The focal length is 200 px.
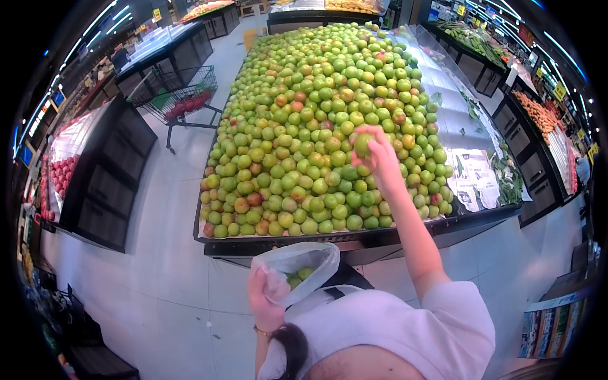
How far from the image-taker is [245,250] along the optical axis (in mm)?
581

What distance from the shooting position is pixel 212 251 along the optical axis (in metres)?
0.566

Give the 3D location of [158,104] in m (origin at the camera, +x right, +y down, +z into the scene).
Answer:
(-1.340, -0.833, 1.225)

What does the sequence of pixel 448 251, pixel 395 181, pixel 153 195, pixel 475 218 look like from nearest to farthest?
pixel 395 181
pixel 475 218
pixel 448 251
pixel 153 195

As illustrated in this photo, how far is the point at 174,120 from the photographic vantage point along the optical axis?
144.1cm

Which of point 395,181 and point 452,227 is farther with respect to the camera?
point 452,227

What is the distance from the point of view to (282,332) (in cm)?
23.1

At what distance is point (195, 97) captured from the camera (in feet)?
4.263

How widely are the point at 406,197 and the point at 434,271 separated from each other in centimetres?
15.4

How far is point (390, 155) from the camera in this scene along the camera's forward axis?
29.4 centimetres

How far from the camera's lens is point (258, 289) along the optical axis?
0.284 m

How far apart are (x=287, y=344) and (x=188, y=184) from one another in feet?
5.675

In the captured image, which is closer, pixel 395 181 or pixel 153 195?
pixel 395 181

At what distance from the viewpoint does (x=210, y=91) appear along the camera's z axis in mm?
1391

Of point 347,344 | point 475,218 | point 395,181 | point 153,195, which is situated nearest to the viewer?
point 347,344

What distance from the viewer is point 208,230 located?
48.7 centimetres

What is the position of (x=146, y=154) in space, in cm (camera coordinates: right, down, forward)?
(-182.4, -48.4, 161.6)

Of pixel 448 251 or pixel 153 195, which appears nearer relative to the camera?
pixel 448 251

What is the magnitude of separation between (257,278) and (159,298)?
1.653 m

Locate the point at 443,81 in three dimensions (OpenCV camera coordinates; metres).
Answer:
(0.585, -0.495, 0.570)

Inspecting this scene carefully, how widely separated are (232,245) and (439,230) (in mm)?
703

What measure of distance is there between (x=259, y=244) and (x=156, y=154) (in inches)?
81.05

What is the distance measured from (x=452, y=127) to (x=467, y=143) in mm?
123
